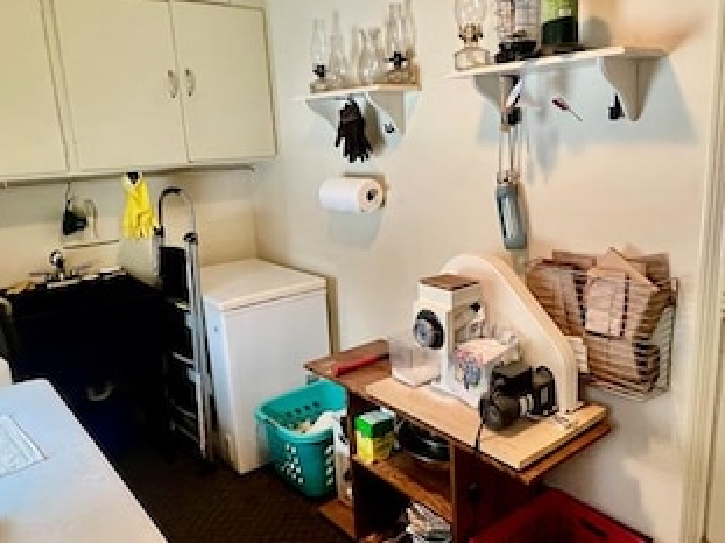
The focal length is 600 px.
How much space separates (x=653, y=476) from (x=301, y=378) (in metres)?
1.60

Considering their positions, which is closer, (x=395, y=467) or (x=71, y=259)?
(x=395, y=467)

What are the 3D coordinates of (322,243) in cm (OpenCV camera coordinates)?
(-17, -13, 284)

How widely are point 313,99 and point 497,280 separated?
1.13 m

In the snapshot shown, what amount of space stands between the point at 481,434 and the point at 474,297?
1.28 ft

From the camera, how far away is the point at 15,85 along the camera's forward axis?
2384mm

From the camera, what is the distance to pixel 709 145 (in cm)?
136

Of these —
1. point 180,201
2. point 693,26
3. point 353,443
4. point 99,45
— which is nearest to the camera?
point 693,26

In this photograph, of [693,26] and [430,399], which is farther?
[430,399]

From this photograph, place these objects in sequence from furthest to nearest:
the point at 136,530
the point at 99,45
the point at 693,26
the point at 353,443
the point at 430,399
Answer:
the point at 99,45 → the point at 353,443 → the point at 430,399 → the point at 693,26 → the point at 136,530

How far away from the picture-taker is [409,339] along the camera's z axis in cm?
188

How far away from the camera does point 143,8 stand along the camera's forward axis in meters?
2.59

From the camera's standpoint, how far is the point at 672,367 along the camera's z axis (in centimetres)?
154

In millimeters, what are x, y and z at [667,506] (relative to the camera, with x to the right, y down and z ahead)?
(865, 664, 1618)

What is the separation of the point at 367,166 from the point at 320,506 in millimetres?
1361

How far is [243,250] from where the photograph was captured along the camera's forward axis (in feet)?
11.0

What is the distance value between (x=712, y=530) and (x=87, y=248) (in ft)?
8.98

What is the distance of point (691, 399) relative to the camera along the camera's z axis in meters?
1.51

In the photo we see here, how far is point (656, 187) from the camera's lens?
58.6 inches

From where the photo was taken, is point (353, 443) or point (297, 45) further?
point (297, 45)

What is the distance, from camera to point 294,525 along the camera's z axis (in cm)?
231

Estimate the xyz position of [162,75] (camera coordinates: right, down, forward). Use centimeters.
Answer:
(-83, -83, 267)

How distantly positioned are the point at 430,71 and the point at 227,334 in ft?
4.31
